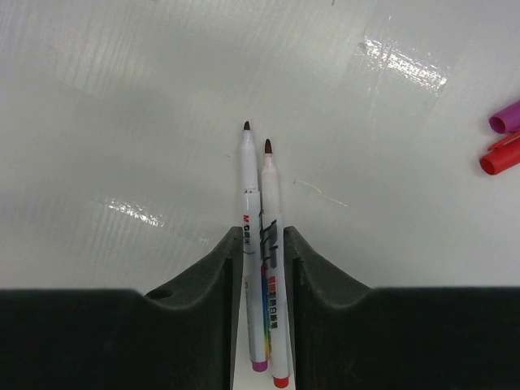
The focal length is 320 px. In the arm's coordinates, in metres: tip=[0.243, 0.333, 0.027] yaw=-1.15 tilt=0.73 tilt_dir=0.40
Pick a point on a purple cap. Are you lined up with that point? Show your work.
Purple cap: pixel (504, 121)
Going straight down, the gripper lands at: (262, 228)
Gap right in the picture ≈ 0.115 m
Gap up in the picture ≈ 0.051 m
Picture right, in the arm's axes = (cos(yaw), sin(yaw)) = (cos(-1.15), sin(-1.15)) = (0.408, -0.913)
Picture up, in the arm's axes = (-sin(yaw), cos(yaw)) = (0.913, 0.408)
Move = gap right × picture right + gap up × picture up = 0.115 × (0.408, -0.913) + 0.051 × (0.913, 0.408) = (0.093, -0.084) m
New position = tip + move = (0.243, 0.333) + (0.093, -0.084) = (0.336, 0.249) m
Length of the move = √(0.093² + (-0.084)²) = 0.125 m
Lined up (within 0.02 m)? 0.125 ≥ 0.02, so no
